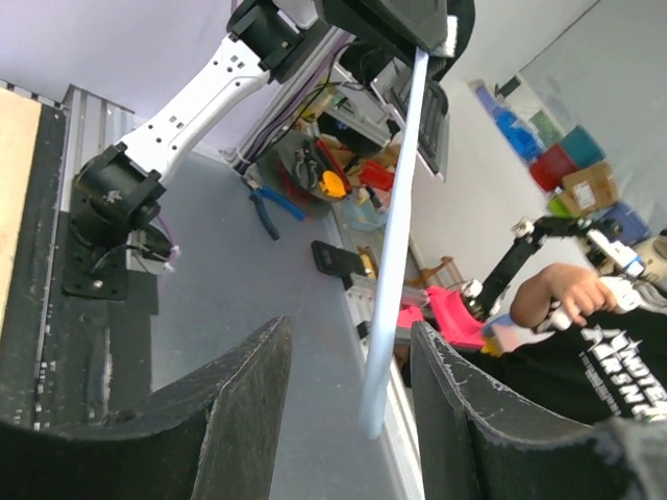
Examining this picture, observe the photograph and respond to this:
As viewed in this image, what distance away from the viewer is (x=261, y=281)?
77.8 cm

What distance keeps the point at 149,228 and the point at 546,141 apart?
2643 mm

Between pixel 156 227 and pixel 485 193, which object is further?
pixel 485 193

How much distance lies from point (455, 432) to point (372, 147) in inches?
61.57

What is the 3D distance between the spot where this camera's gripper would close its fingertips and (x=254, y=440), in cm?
5.5

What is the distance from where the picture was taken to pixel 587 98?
2556mm

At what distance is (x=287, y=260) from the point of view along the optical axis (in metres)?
0.854

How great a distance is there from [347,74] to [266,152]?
232 mm

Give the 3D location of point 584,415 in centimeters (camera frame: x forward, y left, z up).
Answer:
(88.6, -52.2, -34.4)

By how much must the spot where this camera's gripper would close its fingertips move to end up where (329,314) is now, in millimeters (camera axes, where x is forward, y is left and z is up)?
(698, 11, -95)

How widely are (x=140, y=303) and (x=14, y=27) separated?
43.8 centimetres

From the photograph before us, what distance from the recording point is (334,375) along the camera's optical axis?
759 millimetres

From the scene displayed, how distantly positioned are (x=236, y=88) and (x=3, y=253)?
329mm

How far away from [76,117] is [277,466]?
608 mm

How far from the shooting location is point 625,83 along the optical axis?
241.4 cm

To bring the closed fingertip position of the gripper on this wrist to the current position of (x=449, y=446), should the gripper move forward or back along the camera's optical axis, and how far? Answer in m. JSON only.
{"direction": "back", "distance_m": 0.072}

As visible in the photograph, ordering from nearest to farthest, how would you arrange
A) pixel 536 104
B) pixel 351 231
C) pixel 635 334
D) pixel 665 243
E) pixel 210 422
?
pixel 210 422 → pixel 635 334 → pixel 351 231 → pixel 665 243 → pixel 536 104

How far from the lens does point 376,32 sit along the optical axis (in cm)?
22.1

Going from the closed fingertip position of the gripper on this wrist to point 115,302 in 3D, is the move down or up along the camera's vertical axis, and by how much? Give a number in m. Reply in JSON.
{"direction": "down", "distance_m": 0.041}

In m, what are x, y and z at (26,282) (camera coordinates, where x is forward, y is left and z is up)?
(0.545, 0.351, -0.038)

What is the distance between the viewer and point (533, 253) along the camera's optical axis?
1.016 meters

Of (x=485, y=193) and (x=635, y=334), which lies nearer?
(x=635, y=334)

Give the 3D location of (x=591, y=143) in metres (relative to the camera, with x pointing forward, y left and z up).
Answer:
(2.373, -1.435, 0.594)

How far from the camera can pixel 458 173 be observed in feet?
9.475

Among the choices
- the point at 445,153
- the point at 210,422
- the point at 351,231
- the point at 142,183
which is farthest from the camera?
the point at 351,231

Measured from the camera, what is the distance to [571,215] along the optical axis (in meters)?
2.333

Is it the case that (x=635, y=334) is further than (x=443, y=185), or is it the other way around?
(x=443, y=185)
